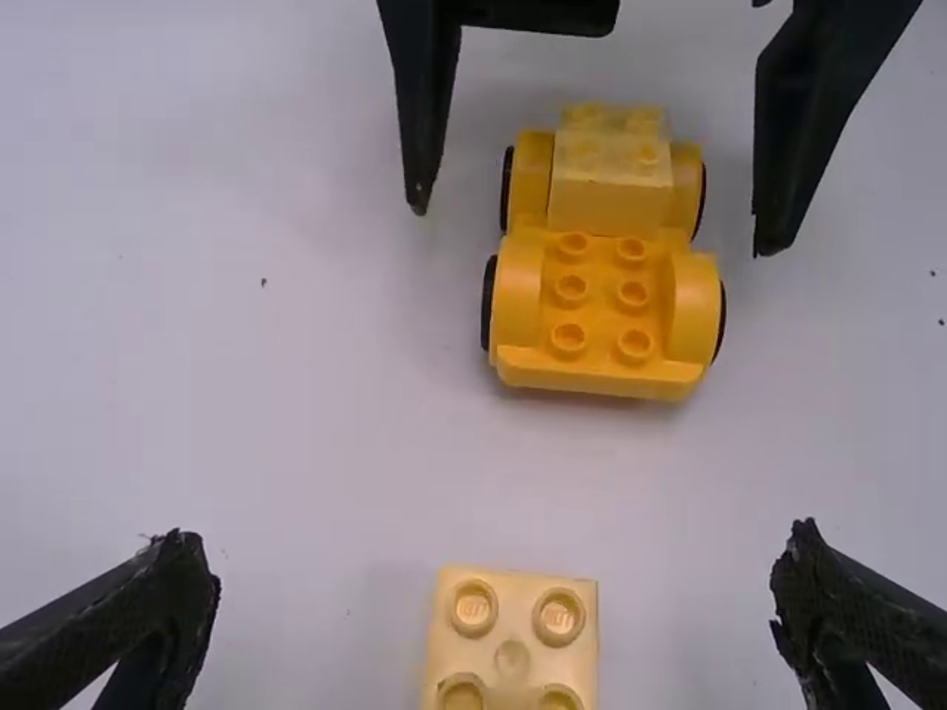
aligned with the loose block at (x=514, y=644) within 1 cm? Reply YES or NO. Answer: NO
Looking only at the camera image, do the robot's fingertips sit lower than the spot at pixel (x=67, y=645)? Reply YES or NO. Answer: NO
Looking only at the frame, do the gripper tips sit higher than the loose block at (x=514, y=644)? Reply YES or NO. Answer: YES
